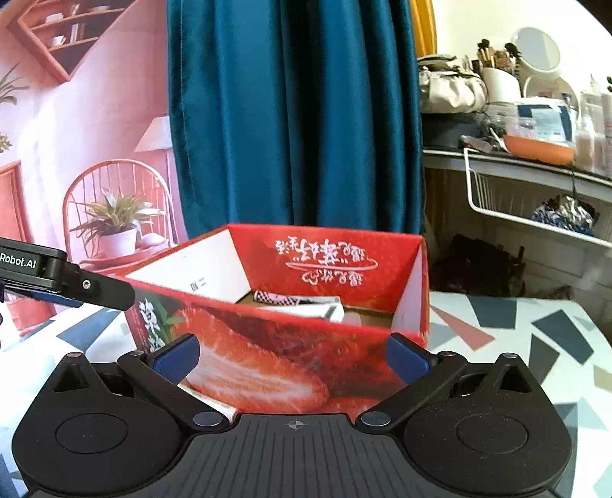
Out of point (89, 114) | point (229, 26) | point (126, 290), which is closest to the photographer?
point (126, 290)

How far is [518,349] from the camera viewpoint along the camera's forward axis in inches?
11.00

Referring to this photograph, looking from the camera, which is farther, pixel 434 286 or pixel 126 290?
pixel 434 286

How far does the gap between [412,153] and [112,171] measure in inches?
34.46

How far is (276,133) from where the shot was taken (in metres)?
0.446

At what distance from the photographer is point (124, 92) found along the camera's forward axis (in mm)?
696

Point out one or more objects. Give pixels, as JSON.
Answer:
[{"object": "cluttered shelf", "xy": [535, 161]}]

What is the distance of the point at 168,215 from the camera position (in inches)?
36.45

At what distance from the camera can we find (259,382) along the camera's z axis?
8.45 inches

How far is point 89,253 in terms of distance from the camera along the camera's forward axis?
0.788 meters

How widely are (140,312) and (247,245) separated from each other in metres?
0.217

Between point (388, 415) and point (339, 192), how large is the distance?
45.9 cm

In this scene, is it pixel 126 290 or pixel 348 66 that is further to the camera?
pixel 348 66

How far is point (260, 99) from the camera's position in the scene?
1.362 ft

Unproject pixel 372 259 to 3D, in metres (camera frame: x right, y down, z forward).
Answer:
(0.104, -0.011, 0.366)

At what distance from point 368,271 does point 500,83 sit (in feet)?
2.374

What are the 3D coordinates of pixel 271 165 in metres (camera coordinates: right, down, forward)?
(-0.038, -0.178, 0.476)

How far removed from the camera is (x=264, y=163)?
475 mm
